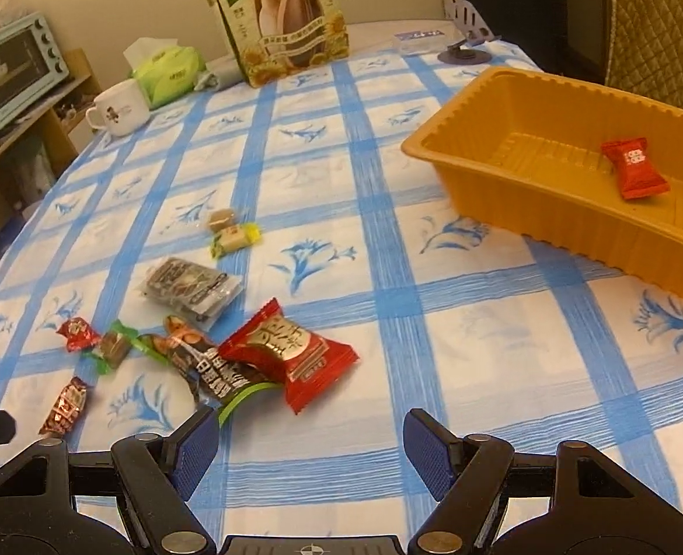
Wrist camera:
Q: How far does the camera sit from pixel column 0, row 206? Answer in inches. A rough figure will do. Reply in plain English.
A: Somewhere near 46 inches.
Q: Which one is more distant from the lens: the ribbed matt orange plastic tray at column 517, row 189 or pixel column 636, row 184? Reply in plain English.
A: Pixel column 636, row 184 is deeper.
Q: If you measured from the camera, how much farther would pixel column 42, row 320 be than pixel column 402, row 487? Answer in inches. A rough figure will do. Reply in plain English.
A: Something like 6 inches.
